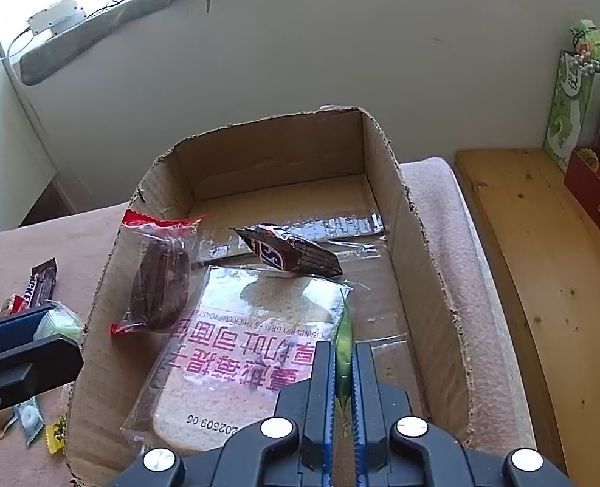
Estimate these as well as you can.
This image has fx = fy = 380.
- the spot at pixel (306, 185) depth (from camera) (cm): 31
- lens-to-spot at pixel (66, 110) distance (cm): 69
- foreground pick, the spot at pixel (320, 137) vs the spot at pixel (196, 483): spot at pixel (196, 483)
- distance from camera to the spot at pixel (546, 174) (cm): 64
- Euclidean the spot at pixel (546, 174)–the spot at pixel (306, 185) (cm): 61
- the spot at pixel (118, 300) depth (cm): 20
